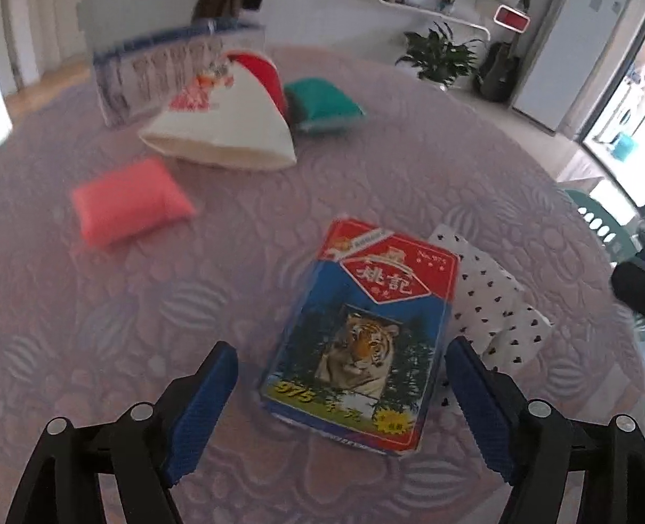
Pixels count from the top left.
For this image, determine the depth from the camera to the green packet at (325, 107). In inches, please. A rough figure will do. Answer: 7
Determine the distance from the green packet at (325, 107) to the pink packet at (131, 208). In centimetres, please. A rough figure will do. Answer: 13
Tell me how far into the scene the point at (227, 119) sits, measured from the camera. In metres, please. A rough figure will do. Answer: 0.16
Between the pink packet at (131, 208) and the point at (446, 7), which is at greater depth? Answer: point at (446, 7)
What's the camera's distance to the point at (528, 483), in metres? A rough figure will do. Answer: 0.04
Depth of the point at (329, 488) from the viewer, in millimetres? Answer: 97
